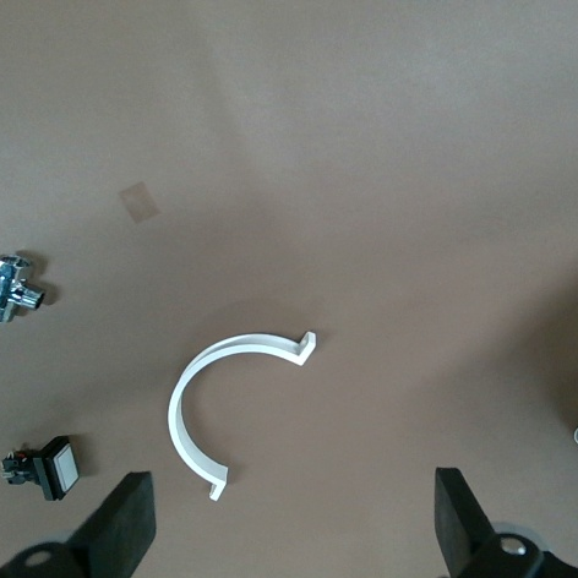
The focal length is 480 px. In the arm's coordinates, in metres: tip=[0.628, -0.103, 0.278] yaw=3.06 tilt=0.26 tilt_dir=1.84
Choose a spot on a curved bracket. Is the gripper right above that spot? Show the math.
Curved bracket: at (276, 345)
Spot straight below the gripper: (286, 268)
Error right in the image ≈ -0.013 m
Error up in the image ≈ -0.068 m
Image right, in the arm's axes = (cos(yaw), sin(yaw)) = (cos(3.06), sin(3.06)) = (-0.997, 0.082)
Image up, in the arm's axes = (-sin(yaw), cos(yaw)) = (-0.082, -0.997)
Move = error right · image right + error up · image up = -0.013 · (-0.997, 0.082) + (-0.068) · (-0.082, -0.997) = (0.019, 0.067) m
Target = tip + move = (0.628, -0.103) + (0.019, 0.067) = (0.647, -0.036) m
Length of the move = √(0.019² + 0.067²) = 0.070 m
Lined up (within 0.02 m)? 0.070 ≥ 0.02, so no
